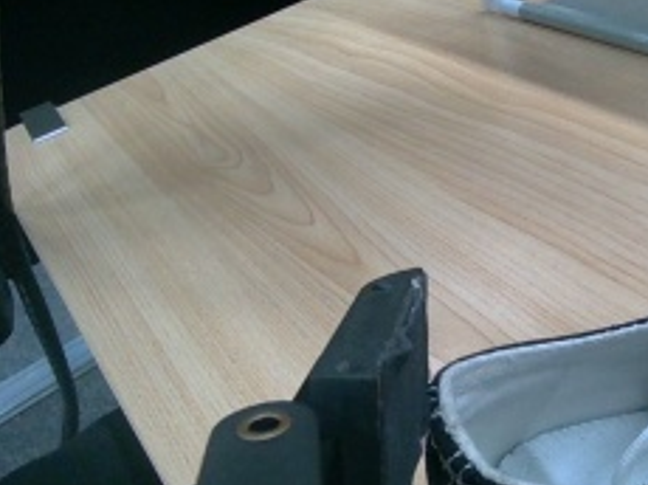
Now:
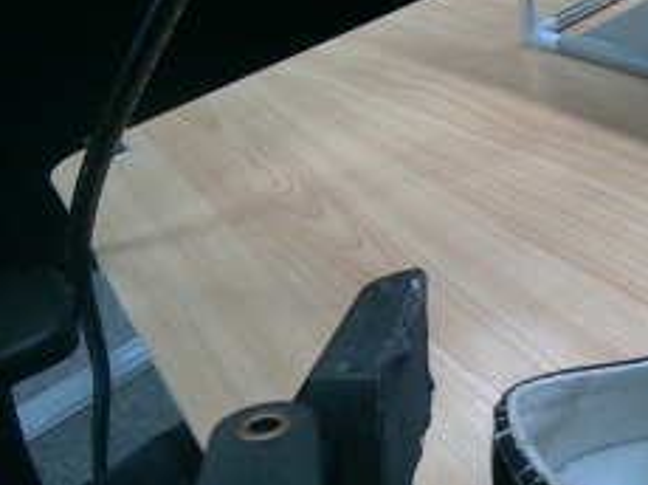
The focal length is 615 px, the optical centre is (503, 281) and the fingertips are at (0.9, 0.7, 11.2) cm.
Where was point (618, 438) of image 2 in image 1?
[573, 417]
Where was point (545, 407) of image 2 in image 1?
[484, 386]
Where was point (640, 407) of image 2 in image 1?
[597, 383]
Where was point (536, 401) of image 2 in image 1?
[474, 380]
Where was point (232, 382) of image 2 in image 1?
[173, 367]
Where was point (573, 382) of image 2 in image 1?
[515, 358]
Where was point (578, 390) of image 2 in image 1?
[522, 367]
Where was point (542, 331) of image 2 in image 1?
[500, 307]
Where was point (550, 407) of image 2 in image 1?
[490, 386]
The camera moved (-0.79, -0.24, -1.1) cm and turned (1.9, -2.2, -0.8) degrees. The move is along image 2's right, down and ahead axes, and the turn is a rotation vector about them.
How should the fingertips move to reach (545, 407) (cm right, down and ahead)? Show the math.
In image 1: (484, 386)
Lens distortion: small
Corrected for the turn = (484, 386) rotated by (-1.9, 2.2, 0.8) degrees = (506, 407)
Parallax in x = 506 - 545 = -39 px
Pixels from centre = 506 - 503 = 3 px
Depth = (focal length × move right - pixels from centre × move ahead) / parallax = (615 × (-0.79) - 3 × (-1.1)) / (-39) = (-485.85 - (-3.3)) / (-39) = -482.55 / (-39) = 12.4 cm
Right of the camera = (x - centre x) × depth / focal length = (545 - 503) × 12.4 / 615 = 0.8 cm
Down from the camera = (y - centre y) × depth / focal length = (407 - 281) × 12.4 / 615 = 2.5 cm
From the fingertips = (right, down, depth) - fingertips = (0.8, 2.5, 12.4) - (0.9, 0.7, 11.2) = (-0.1, 1.8, 1.2) cm
Between the fingers? no
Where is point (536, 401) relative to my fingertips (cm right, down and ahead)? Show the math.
In image 1: (474, 380)
Lens distortion: small
Corrected for the turn = (474, 380) rotated by (-1.9, 2.2, 0.8) degrees = (496, 401)
Parallax in x = 496 - 536 = -40 px
Pixels from centre = 496 - 503 = -7 px
Depth = (focal length × move right - pixels from centre × move ahead) / parallax = (615 × (-0.79) - (-7) × (-1.1)) / (-40) = (-485.85 - 7.7) / (-40) = -493.55 / (-40) = 12.3 cm
Right of the camera = (x - centre x) × depth / focal length = (536 - 503) × 12.3 / 615 = 0.7 cm
Down from the camera = (y - centre y) × depth / focal length = (401 - 281) × 12.3 / 615 = 2.4 cm
From the fingertips = (right, down, depth) - fingertips = (0.7, 2.4, 12.3) - (0.9, 0.7, 11.2) = (-0.2, 1.7, 1.1) cm
Between the fingers? no
